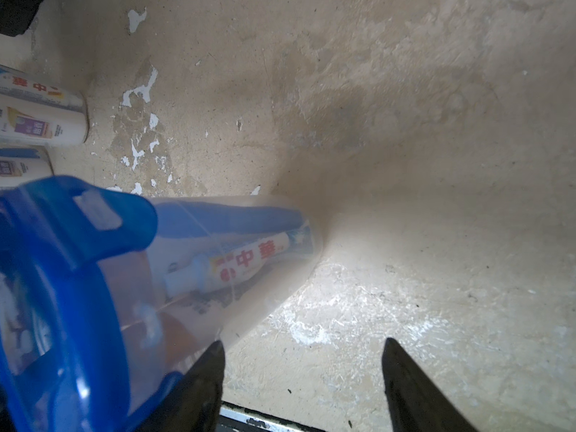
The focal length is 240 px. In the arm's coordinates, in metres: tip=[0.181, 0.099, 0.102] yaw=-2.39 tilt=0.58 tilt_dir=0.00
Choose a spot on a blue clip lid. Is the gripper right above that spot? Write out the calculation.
Blue clip lid: at (57, 224)
Going straight down, the gripper lands at: (358, 278)
Offset right in the image ≈ -0.046 m
Offset up in the image ≈ 0.050 m
Image right, in the arm's axes = (cos(yaw), sin(yaw)) = (cos(-2.39), sin(-2.39)) = (-0.731, -0.683)
Image up, in the arm's axes = (-sin(yaw), cos(yaw)) = (0.683, -0.731)
Move = offset right × image right + offset up × image up = -0.046 × (-0.731, -0.683) + 0.050 × (0.683, -0.731) = (0.068, -0.005) m
Goal = tip + move = (0.181, 0.099) + (0.068, -0.005) = (0.249, 0.094) m
Length of the move = √(0.068² + (-0.005)²) = 0.068 m
Lined up (within 0.02 m)? 0.068 ≥ 0.02, so no
